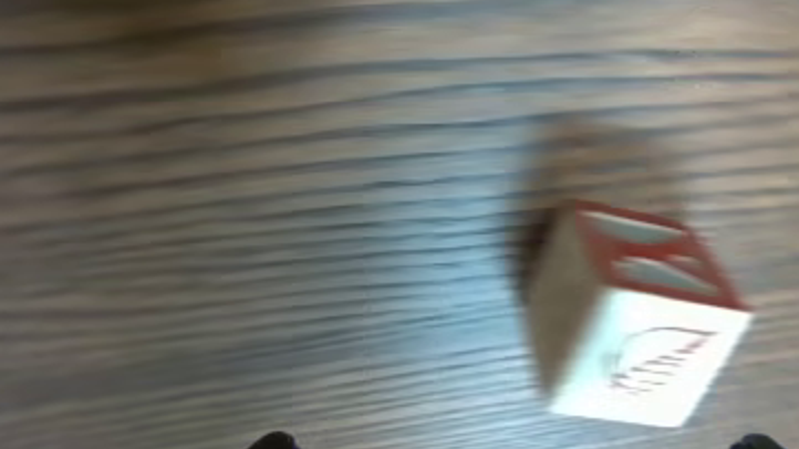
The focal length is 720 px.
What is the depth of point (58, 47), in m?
0.115
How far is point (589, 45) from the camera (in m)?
0.129
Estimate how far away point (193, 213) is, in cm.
13.4
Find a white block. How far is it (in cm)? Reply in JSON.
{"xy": [640, 315], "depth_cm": 12.6}
